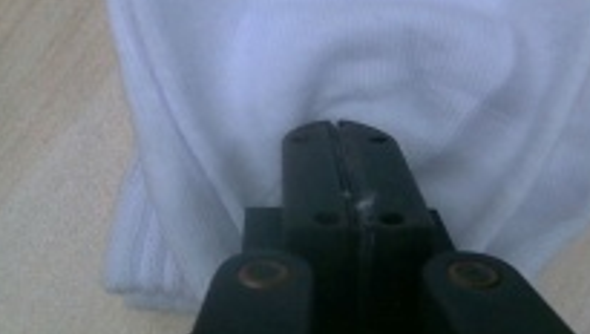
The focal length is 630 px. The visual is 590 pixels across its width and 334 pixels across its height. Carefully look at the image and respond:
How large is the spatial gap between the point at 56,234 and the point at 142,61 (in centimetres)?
3.9

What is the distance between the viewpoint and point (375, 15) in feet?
0.364

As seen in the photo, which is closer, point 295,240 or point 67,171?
point 295,240

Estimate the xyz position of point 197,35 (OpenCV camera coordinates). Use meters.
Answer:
(-0.017, -0.023, 0.108)

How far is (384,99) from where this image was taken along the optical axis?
11.0 cm

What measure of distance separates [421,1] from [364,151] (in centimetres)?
4.0

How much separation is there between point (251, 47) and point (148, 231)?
0.132 ft

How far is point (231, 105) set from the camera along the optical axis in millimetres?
107

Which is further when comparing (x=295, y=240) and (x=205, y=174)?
(x=205, y=174)

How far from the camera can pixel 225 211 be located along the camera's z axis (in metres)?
0.104

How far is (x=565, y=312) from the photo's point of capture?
0.123m

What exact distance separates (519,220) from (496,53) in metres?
0.030

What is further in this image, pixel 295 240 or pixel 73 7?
pixel 73 7

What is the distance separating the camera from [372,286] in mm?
70

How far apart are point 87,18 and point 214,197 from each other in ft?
0.153

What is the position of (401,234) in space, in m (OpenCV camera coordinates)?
(0.012, 0.007, 0.069)

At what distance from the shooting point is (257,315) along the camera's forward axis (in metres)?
0.058

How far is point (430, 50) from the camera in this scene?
0.368ft

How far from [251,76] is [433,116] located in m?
0.033

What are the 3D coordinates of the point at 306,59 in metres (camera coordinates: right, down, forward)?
(0.002, -0.019, 0.109)

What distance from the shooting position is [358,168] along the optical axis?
0.082m
